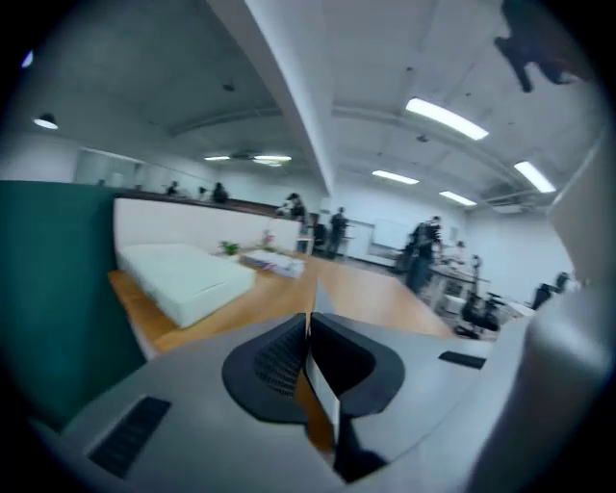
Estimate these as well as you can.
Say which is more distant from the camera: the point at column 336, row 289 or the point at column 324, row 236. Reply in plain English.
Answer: Of the two, the point at column 336, row 289 and the point at column 324, row 236, the farther is the point at column 324, row 236.
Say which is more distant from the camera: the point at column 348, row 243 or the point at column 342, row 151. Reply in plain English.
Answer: Of the two, the point at column 348, row 243 and the point at column 342, row 151, the farther is the point at column 348, row 243.
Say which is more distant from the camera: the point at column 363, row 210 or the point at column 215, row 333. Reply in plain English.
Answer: Of the two, the point at column 363, row 210 and the point at column 215, row 333, the farther is the point at column 363, row 210.
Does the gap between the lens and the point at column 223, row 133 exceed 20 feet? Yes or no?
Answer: no
